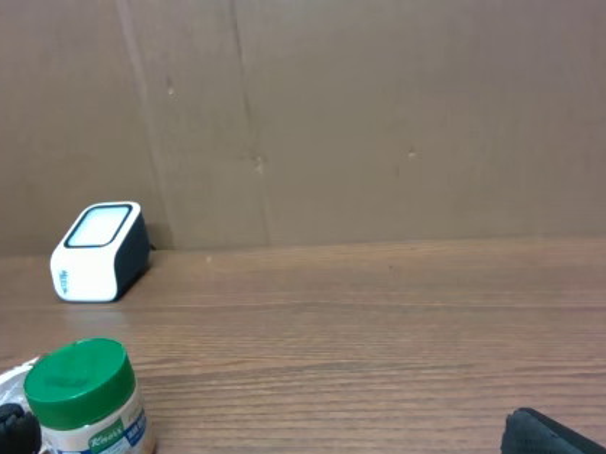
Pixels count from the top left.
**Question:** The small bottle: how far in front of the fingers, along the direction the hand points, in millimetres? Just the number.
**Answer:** 157

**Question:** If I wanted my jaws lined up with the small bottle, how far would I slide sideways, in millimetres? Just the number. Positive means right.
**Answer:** -125

